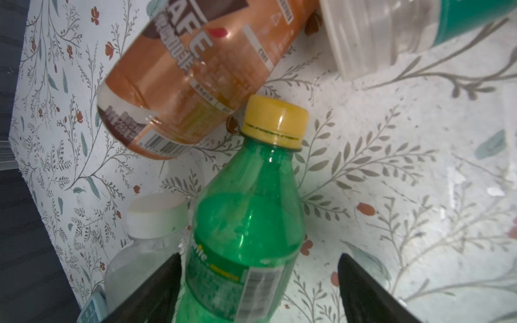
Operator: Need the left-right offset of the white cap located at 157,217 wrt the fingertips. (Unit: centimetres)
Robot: left by 6.5cm
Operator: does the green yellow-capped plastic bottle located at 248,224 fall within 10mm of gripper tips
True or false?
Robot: false
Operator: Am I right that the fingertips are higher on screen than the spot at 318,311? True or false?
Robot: true
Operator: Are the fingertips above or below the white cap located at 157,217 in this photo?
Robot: below
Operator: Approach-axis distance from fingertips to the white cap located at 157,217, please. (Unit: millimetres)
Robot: 30mm
